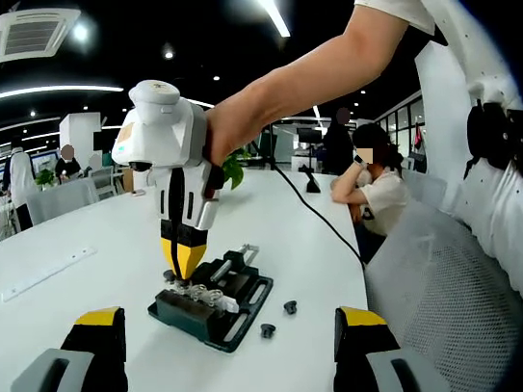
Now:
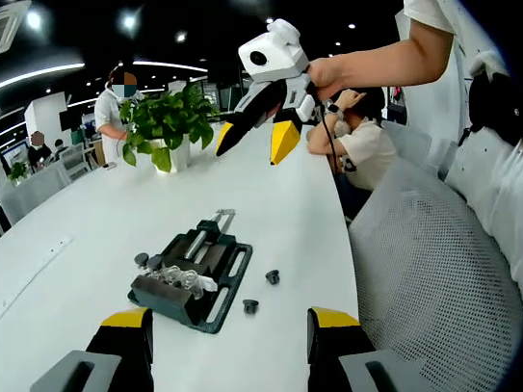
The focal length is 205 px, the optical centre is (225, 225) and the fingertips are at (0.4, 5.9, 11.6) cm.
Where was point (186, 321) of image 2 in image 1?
[204, 337]
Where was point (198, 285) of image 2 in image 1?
[221, 305]
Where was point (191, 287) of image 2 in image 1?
[214, 305]
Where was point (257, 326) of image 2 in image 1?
[273, 349]
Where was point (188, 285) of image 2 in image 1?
[212, 303]
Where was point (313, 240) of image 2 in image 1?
[330, 278]
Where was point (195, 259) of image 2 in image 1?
[219, 284]
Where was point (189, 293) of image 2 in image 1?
[212, 310]
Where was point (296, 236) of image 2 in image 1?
[313, 274]
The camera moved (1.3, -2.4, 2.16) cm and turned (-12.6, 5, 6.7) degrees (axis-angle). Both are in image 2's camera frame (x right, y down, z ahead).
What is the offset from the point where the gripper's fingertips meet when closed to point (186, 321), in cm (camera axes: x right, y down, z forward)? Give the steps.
Same point in image 1: (204, 337)
Lens distortion: too large to triangulate
Estimated depth ≈ 20.8 cm
Right of the camera ≈ -4.4 cm
Down from the camera ≈ 10.7 cm
From the fingertips = (right, down, depth) - fingertips = (-4.4, 10.7, 20.8) - (0.4, 5.9, 11.6) = (-4.8, 4.8, 9.2) cm
Would closing now pinch that exact spot? no
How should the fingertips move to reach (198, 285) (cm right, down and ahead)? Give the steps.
Same point in image 1: (221, 305)
Lens distortion: small
With the camera's turn undone = (221, 305) rotated by (12.6, -5, -6.7) degrees = (210, 258)
Shift in y = 258 - 285 = -27 px
Pixels from centre = 258 - 225 = 33 px
Depth = (focal length × move down - pixels from centre × move ahead) / shift = (205 × (-2.4) - 33 × 2.16) / (-27) = (-492 - 71.28) / (-27) = -563.28 / (-27) = 20.9 cm
Right of the camera ≈ -2.9 cm
Down from the camera ≈ 6.3 cm
From the fingertips = (right, down, depth) - fingertips = (-2.9, 6.3, 20.9) - (0.4, 5.9, 11.6) = (-3.3, 0.4, 9.3) cm
Would closing now pinch that exact spot? no
